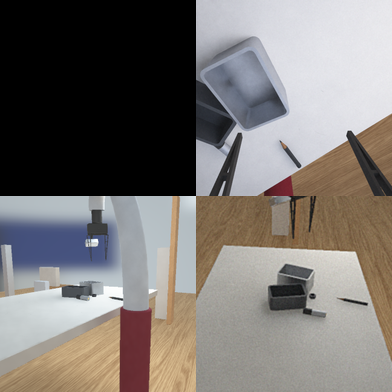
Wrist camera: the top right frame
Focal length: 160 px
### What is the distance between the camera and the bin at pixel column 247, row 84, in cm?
25.1 centimeters

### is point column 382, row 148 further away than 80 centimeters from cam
yes

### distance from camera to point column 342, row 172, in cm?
151.1 centimeters

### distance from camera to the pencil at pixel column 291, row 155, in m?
0.342 meters

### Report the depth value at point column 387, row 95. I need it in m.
0.303 meters

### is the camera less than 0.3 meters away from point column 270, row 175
no

